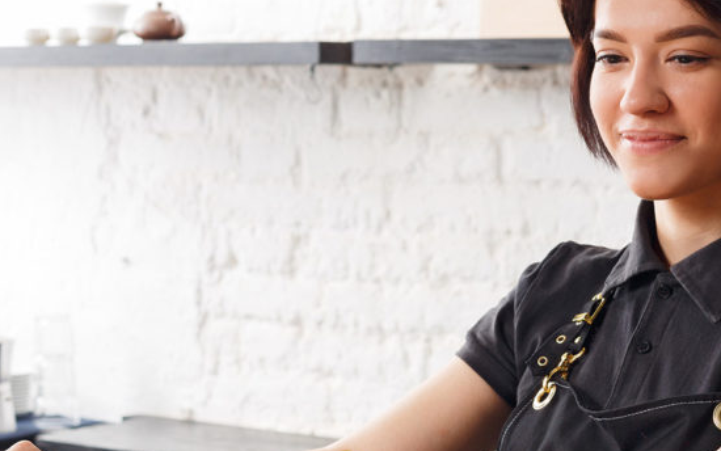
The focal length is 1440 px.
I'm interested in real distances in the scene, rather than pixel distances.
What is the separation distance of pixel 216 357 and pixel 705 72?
2.13m

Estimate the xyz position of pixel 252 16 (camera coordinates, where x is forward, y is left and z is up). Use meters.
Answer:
(3.57, 0.27, 0.52)

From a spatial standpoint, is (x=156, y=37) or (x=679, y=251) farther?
(x=156, y=37)

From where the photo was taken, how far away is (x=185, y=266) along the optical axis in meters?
3.70

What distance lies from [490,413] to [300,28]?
1.77 meters

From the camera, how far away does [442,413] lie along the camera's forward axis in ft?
6.31

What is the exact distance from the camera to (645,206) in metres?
1.92

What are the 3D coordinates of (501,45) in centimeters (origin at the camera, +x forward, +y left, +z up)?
(303, -30, 38)

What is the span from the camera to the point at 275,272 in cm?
358

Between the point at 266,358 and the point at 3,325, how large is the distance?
0.86 metres

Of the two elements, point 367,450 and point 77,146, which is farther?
point 77,146

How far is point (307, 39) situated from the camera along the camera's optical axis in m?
3.51

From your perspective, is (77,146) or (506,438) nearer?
(506,438)

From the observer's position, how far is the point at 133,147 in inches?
148

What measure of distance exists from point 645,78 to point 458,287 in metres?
1.60

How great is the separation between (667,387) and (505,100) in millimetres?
1638

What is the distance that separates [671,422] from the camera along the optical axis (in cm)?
168

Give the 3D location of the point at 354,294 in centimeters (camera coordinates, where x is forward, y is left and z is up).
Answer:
(348, 1, -17)

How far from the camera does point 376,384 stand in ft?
11.3

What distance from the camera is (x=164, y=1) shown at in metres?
3.69

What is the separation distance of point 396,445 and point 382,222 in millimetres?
1576
